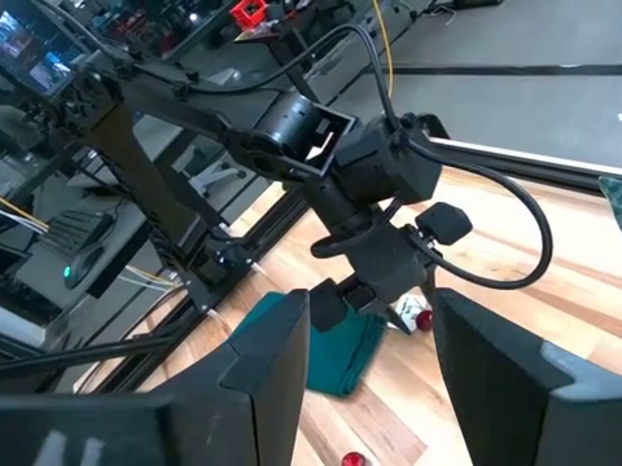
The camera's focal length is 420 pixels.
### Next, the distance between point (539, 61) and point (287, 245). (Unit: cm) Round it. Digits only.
206

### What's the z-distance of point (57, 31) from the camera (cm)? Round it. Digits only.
105

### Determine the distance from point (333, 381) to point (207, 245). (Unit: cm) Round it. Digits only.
35

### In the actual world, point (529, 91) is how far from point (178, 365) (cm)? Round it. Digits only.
206

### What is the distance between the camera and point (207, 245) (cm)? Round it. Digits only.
73

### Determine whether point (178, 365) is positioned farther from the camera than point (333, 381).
Yes

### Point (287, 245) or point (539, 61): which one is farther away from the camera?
point (539, 61)

